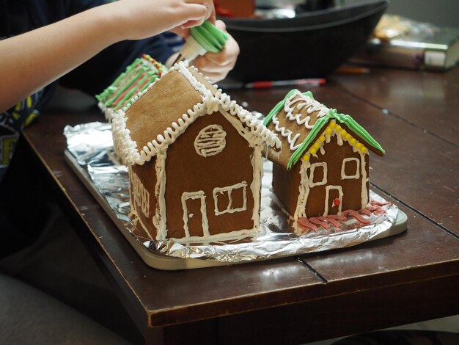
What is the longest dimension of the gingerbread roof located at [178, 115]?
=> approximately 6.8in
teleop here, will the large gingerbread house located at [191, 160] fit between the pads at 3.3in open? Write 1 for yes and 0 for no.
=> 0
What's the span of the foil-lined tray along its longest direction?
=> approximately 16.1in
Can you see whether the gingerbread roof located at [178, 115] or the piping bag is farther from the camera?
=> the piping bag
